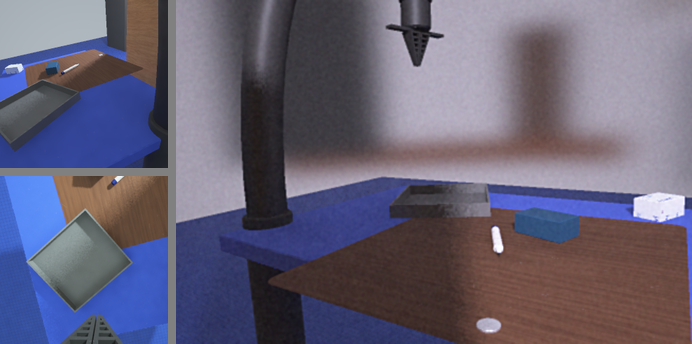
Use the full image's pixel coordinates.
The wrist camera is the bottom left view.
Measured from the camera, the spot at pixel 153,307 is 445mm away.
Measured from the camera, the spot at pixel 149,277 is 429mm away.
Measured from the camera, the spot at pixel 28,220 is 439mm away.
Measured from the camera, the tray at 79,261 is 441mm away.
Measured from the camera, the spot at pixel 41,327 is 1448mm away.
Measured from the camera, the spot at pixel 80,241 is 430mm away.
